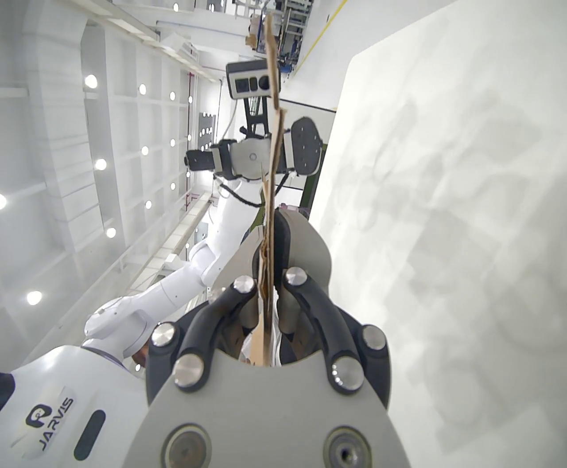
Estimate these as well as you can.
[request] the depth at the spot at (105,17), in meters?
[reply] 3.19 m
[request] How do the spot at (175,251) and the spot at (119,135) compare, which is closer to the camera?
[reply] The spot at (119,135)
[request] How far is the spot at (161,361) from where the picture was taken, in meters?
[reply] 0.06 m
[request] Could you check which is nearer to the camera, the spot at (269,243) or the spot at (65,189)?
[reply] The spot at (269,243)
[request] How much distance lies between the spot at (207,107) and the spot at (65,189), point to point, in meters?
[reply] 4.26 m
